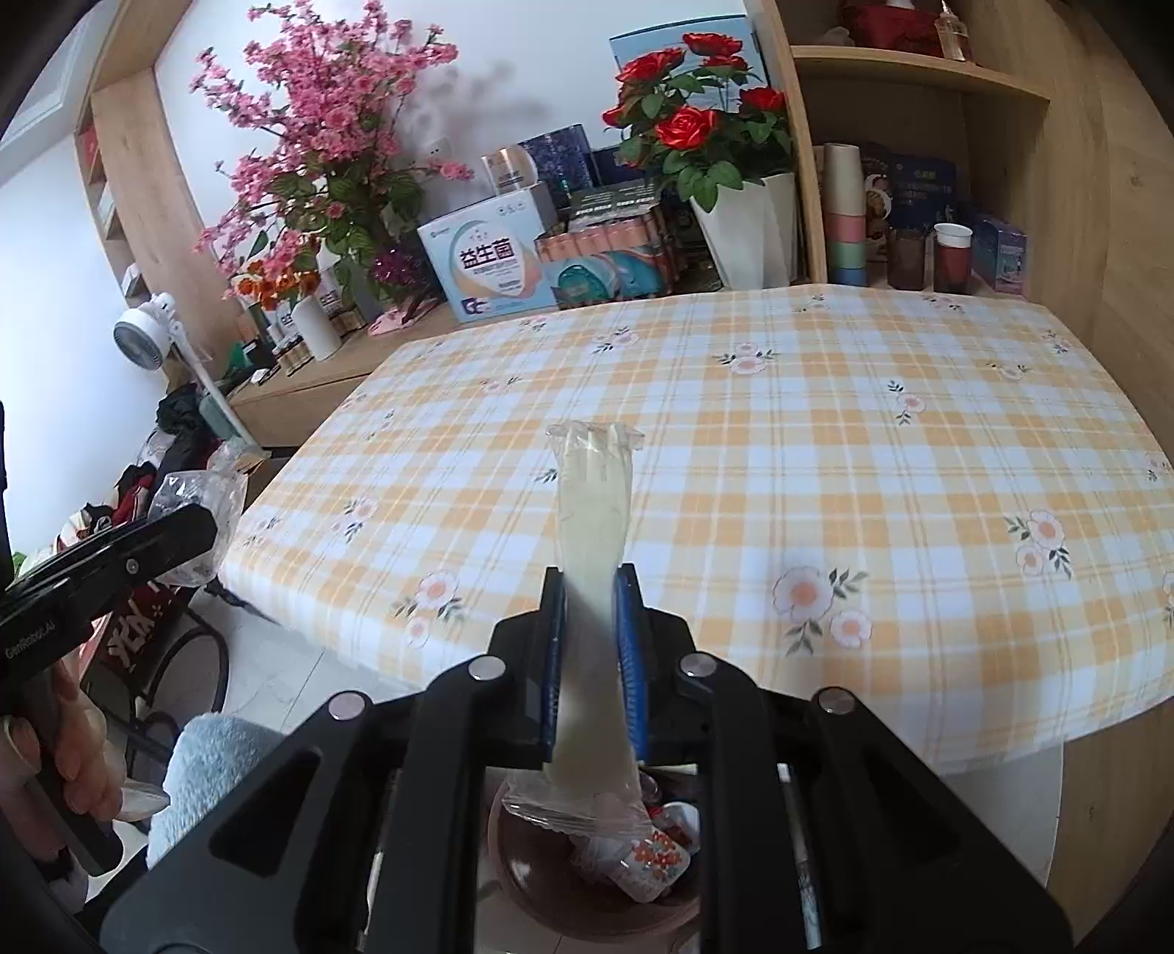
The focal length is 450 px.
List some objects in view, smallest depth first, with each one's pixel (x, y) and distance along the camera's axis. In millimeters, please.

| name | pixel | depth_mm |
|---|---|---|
| clear plastic bag | [590, 785] | 96 |
| red rose plant | [703, 128] | 410 |
| stacked paper cup | [844, 194] | 470 |
| red paper cup | [841, 228] | 506 |
| white vase | [750, 232] | 551 |
| pink artificial flower | [452, 170] | 815 |
| white vase | [310, 318] | 1089 |

